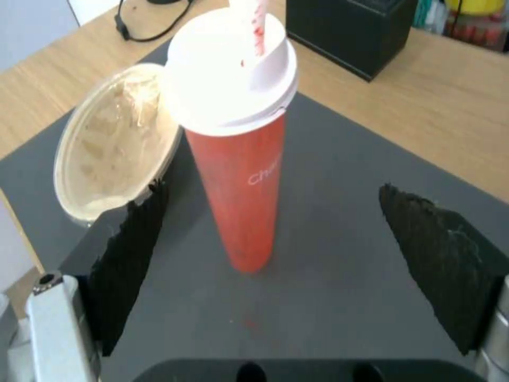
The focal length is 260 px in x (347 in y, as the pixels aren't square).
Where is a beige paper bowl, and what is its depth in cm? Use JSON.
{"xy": [121, 137], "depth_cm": 37.2}
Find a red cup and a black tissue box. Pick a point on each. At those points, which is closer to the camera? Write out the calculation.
Red cup: at (239, 166), depth ≈ 17.3 cm
Black tissue box: at (361, 33), depth ≈ 42.0 cm
Comparison: 17.3 < 42.0
Answer: red cup
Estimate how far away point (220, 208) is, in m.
0.216
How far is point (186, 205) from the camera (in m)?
0.347
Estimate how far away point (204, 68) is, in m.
0.148
